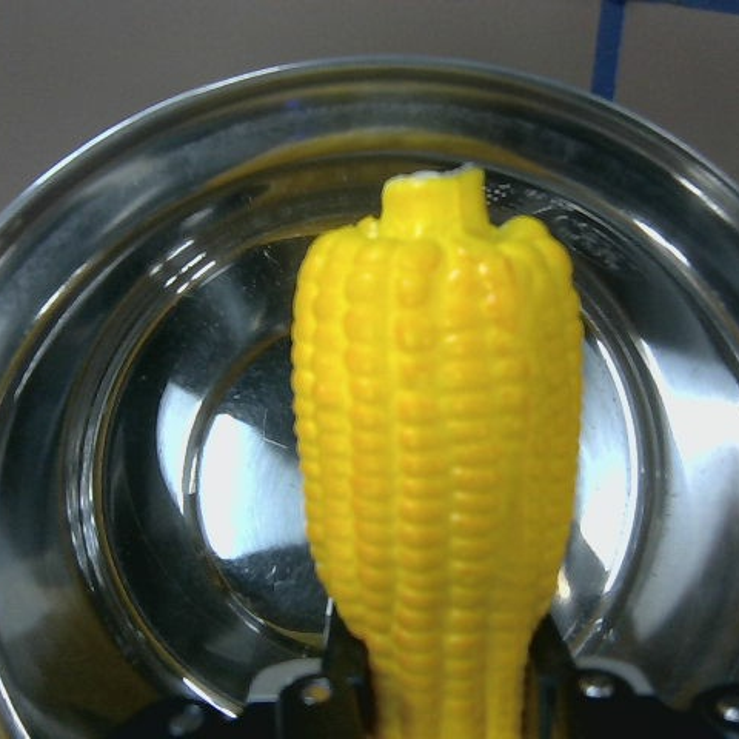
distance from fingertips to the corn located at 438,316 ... 0.08 m
